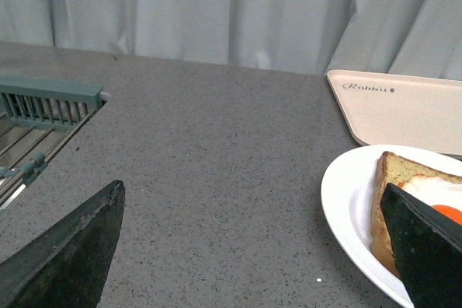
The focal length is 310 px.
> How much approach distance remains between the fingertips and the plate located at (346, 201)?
About 16.6 centimeters.
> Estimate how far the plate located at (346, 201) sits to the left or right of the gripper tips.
12.1 centimeters right, roughly.
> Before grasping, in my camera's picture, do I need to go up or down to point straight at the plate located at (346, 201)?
Down, in the camera frame.
